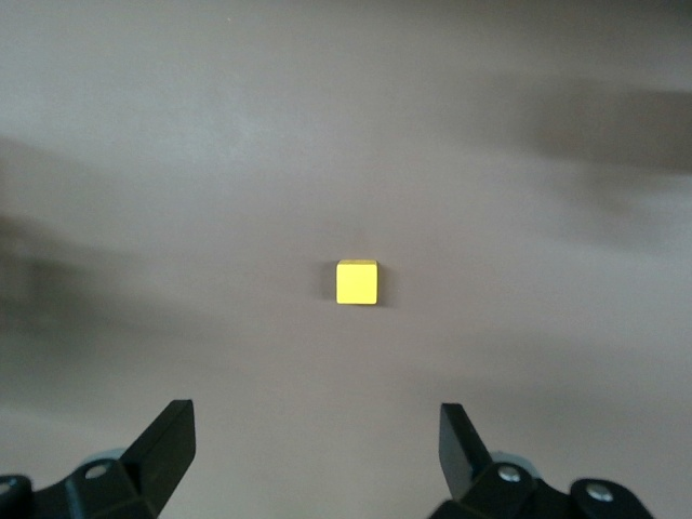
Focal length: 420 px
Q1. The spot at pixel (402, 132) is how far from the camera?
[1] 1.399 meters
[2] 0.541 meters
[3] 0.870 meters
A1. 2

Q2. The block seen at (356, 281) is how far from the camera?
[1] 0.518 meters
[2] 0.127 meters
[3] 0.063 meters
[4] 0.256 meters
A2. 1

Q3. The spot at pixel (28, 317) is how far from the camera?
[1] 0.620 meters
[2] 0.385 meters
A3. 1

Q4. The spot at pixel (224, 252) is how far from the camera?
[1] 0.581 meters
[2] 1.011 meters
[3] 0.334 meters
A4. 1

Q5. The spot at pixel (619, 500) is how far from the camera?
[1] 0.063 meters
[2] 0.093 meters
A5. 2

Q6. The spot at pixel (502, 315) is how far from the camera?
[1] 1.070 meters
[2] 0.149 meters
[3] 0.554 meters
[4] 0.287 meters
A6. 3

